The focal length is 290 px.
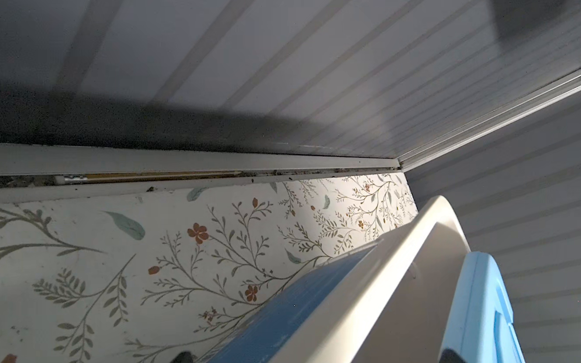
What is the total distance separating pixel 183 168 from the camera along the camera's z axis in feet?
1.012

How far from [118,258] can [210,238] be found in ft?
0.250

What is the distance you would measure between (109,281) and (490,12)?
0.379 metres

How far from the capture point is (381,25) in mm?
237

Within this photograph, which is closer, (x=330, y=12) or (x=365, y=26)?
(x=330, y=12)

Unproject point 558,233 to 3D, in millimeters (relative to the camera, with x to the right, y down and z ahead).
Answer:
(604, 108, 602)

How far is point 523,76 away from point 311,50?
1.506 feet

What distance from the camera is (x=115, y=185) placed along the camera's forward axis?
0.829 feet

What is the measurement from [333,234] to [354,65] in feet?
0.744

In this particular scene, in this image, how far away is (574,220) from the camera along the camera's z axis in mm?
585

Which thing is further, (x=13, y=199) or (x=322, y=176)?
(x=322, y=176)

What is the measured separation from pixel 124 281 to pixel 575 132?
32.89 inches

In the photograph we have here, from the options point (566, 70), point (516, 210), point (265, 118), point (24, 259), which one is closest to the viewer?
point (24, 259)

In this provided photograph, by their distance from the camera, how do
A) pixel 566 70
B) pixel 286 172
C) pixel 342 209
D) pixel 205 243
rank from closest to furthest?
1. pixel 205 243
2. pixel 286 172
3. pixel 342 209
4. pixel 566 70

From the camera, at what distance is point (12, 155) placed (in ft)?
0.722

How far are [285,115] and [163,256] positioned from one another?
0.593 ft

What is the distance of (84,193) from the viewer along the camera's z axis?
23.3cm

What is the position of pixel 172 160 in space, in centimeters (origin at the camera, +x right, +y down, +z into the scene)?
(-11.5, -1.8, 30.3)

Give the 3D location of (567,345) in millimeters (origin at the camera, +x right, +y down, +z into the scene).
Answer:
(629, 349, 592)

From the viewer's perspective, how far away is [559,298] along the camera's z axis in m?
0.601

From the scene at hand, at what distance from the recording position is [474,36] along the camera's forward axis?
298mm

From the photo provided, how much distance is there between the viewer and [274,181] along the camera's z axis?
14.81 inches

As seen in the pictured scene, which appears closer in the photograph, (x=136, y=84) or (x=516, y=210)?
(x=136, y=84)
